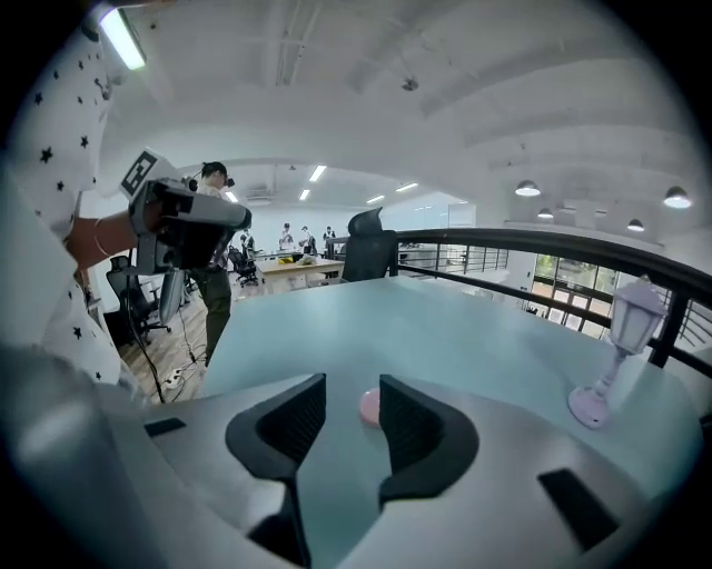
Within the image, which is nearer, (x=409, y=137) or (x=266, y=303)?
(x=266, y=303)

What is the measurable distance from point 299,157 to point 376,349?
8.786 feet

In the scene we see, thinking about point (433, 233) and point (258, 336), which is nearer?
point (258, 336)

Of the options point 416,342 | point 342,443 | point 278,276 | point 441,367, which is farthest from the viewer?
point 278,276

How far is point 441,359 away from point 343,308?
1.010 feet

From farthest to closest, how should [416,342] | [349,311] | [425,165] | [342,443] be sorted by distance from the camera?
[425,165], [349,311], [416,342], [342,443]

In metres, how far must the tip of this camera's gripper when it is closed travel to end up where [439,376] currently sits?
0.20

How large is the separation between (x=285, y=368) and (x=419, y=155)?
3.92 metres

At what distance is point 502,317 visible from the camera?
1.271ft

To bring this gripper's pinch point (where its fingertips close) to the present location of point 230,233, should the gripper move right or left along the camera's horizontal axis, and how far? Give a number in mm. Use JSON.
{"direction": "left", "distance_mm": 151}

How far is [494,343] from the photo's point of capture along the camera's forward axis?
28.2cm

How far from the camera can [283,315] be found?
0.45 metres

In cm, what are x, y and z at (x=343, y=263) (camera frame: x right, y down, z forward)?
(-12.3, -26.6, 168.7)

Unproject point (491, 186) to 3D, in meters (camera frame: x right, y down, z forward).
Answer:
(4.152, -3.187, 3.819)

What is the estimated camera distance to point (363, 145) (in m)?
2.21

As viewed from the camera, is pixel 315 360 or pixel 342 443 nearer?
pixel 342 443

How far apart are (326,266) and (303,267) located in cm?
22.8

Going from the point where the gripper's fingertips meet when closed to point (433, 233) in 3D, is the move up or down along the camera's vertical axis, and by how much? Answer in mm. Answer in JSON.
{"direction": "up", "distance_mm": 345}

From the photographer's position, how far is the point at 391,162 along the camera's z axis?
251.1 centimetres

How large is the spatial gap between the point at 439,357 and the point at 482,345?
11.1 cm

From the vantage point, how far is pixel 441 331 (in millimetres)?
349

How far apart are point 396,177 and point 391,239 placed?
2630mm

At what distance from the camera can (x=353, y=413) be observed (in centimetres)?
17.6

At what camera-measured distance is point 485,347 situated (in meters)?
0.28

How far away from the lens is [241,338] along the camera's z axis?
1.069 ft

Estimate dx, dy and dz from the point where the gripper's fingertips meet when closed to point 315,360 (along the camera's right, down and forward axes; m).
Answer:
(-0.062, 0.069, 0.167)

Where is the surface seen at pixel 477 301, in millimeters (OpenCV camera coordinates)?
(428, 40, 512)
